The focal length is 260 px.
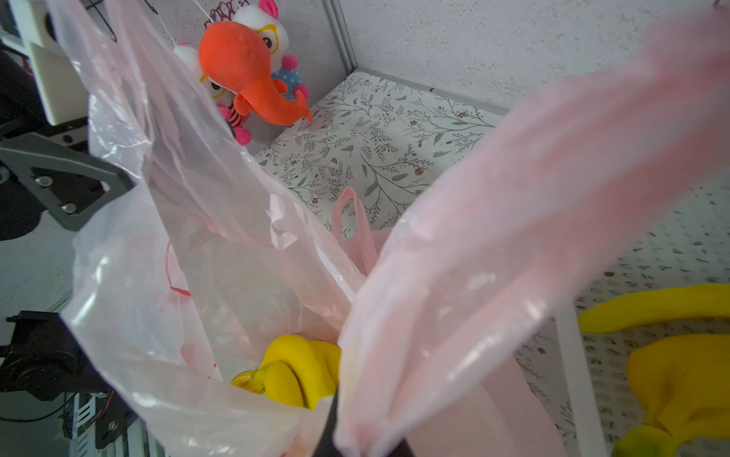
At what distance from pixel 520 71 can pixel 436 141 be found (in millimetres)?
166

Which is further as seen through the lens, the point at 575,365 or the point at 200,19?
the point at 200,19

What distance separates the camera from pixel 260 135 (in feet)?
2.09

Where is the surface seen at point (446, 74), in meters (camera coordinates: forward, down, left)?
(0.538, -0.294, -0.179)

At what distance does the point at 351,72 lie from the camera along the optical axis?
76.3cm

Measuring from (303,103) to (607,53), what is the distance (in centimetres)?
50.6

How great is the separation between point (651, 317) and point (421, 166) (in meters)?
0.33

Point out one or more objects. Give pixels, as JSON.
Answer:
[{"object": "yellow banana", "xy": [300, 368]}]

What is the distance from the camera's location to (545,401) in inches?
9.79

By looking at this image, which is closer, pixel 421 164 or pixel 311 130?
pixel 421 164

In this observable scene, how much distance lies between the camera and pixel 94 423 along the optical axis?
1.272 feet

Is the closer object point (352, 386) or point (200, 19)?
point (352, 386)

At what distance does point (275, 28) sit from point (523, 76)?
0.48 meters

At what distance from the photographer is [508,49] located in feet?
1.37

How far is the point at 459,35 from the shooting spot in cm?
46.5

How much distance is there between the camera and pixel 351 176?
1.640 feet

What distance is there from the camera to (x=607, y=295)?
27.5 cm

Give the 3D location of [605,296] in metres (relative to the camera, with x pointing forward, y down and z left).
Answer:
(0.275, 0.073, -0.262)
